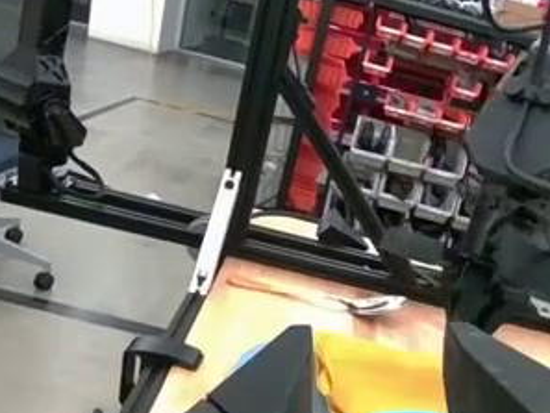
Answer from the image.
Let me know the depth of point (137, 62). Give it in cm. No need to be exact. It's 560 cm away.
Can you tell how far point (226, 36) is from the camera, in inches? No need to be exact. 219 in, roughly.
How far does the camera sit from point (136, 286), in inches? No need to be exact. Looks like 89 in.
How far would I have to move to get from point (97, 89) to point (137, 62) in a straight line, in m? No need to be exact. I get 0.94 m.
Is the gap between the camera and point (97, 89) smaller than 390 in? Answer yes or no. yes
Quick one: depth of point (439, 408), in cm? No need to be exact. About 50 cm from the camera.
